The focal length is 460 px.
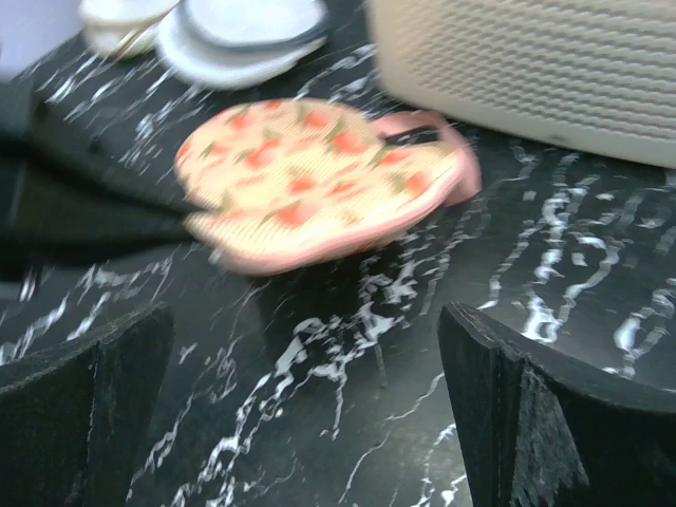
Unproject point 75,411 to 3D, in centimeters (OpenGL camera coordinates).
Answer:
(-5.2, -3.1, -8.8)

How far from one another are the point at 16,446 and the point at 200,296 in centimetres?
31.8

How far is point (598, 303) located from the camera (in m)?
0.33

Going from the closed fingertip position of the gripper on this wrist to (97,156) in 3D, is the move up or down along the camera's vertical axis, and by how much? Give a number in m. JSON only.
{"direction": "up", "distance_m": 0.061}

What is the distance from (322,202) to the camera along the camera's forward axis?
0.23 metres

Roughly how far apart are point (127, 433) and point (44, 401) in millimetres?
38

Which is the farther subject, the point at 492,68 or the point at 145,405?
the point at 492,68

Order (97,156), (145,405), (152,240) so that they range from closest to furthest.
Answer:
(145,405), (97,156), (152,240)

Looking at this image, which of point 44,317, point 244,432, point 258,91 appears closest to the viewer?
point 244,432

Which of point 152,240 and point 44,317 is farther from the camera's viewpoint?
point 44,317

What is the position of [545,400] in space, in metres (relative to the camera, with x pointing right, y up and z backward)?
(0.036, -0.026, -0.080)

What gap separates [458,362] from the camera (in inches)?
5.06

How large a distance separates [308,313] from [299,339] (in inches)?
0.90

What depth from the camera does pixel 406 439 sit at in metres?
0.30

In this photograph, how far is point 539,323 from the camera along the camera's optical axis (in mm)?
331

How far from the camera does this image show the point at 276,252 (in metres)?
0.21

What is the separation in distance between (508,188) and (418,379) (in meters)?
0.19

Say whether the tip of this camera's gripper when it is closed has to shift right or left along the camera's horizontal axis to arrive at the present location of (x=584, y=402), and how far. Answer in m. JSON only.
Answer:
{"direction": "right", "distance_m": 0.048}

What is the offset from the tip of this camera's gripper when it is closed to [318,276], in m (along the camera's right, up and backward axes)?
(-0.005, 0.000, -0.227)

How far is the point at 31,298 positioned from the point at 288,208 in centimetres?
31.4

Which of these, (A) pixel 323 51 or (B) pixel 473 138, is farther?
(A) pixel 323 51

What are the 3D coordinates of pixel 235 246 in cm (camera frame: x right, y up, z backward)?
(-5.0, 0.3, -22.1)

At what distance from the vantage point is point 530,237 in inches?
14.53

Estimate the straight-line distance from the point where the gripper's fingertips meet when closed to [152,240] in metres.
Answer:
0.12

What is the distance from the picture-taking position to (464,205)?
15.52 inches

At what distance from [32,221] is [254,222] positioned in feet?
0.31

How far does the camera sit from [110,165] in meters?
0.20
